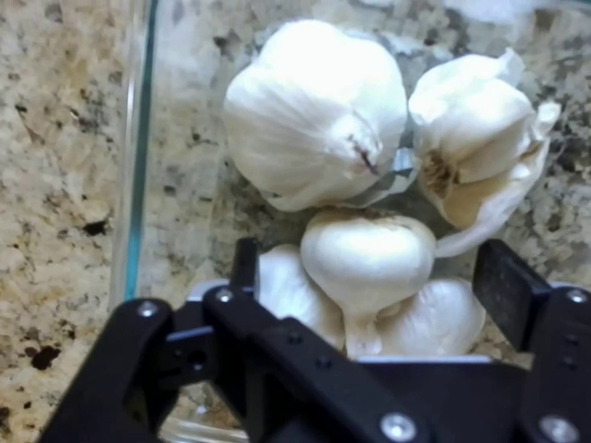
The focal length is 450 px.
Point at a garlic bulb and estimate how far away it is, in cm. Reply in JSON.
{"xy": [316, 106], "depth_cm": 13.3}
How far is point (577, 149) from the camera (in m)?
0.180
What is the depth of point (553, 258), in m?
0.196
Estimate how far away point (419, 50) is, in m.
0.169
